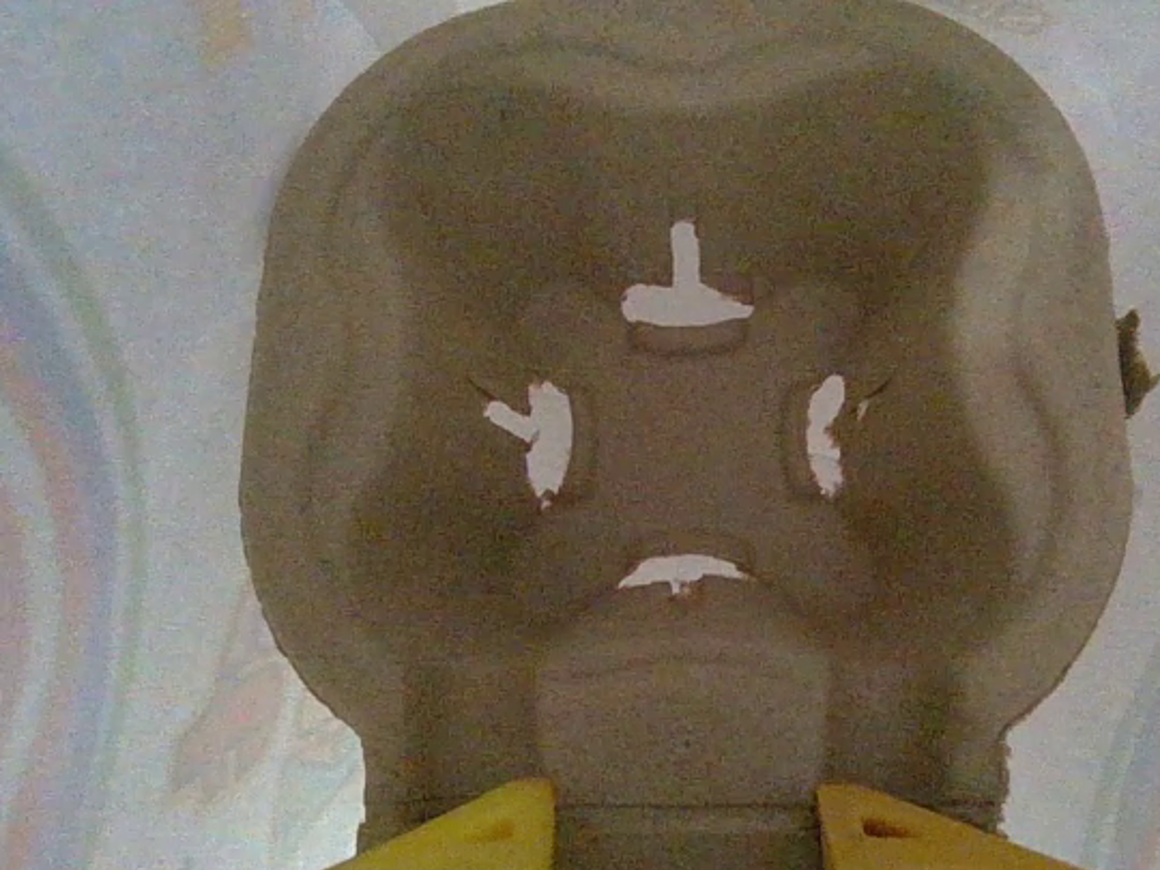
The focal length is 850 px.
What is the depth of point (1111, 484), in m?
0.090
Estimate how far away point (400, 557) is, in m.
0.103
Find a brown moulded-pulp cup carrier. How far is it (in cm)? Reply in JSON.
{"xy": [684, 428], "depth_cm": 12.9}
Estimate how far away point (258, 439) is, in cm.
9.3
